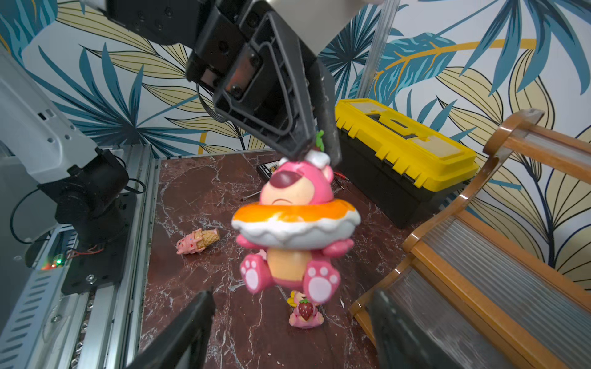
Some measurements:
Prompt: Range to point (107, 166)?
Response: Approx. 31.3 centimeters

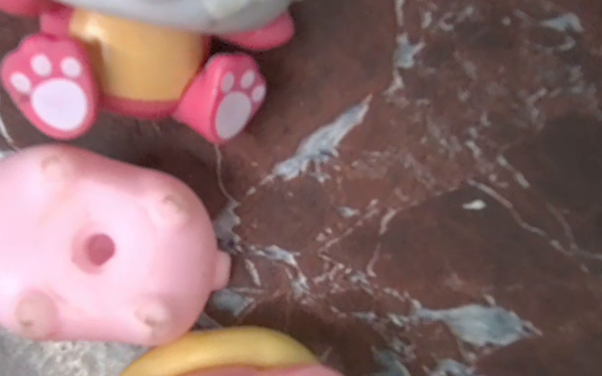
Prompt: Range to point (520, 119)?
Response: Approx. 10.7 centimeters

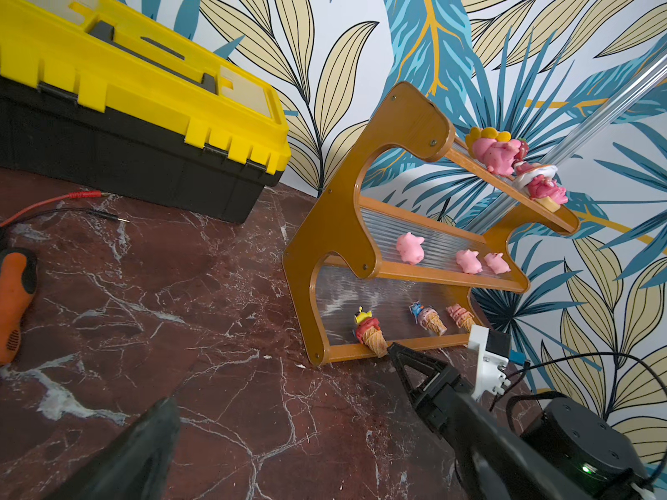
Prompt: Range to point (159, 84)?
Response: Approx. 29.2 centimeters

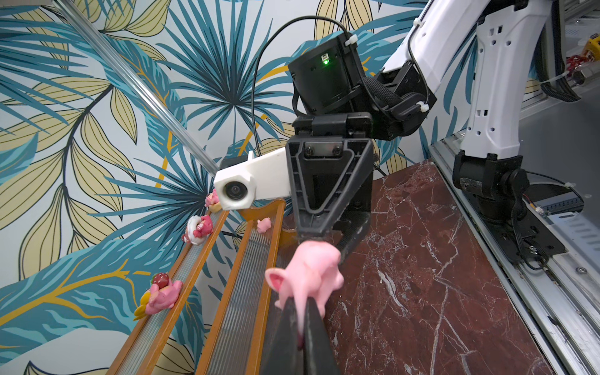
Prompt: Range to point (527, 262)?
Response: Approx. 33.7 centimeters

